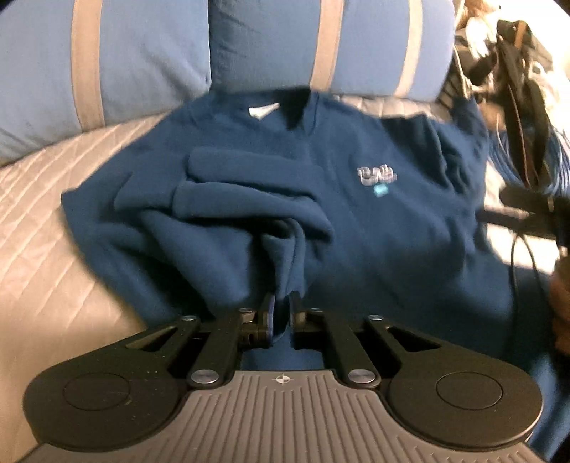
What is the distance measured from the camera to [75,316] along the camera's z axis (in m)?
0.168

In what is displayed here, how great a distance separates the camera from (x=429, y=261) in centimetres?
24.3

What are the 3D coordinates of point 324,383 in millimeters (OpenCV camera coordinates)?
(10, 37, 57)

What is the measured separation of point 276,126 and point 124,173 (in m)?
0.203

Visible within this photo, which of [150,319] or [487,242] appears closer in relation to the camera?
[150,319]

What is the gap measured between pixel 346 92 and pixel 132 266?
1.478 ft

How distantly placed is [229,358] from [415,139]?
0.423 metres

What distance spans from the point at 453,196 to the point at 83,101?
1.756 feet

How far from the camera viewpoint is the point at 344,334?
8.0 cm

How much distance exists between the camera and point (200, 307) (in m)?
0.176

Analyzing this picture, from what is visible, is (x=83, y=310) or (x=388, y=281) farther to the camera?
(x=388, y=281)

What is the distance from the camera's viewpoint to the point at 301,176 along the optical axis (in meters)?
0.228

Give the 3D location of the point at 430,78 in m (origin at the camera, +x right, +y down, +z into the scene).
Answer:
(0.346, -0.364, 0.458)

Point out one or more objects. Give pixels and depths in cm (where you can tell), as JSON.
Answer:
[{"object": "sweatshirt", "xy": [356, 232], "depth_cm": 25.7}, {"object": "chest logo", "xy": [376, 175], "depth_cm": 31.5}, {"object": "quilted cover", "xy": [53, 221]}]

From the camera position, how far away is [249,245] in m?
0.187

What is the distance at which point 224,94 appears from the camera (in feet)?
1.047

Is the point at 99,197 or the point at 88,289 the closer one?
the point at 88,289

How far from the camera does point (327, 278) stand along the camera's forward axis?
224 millimetres
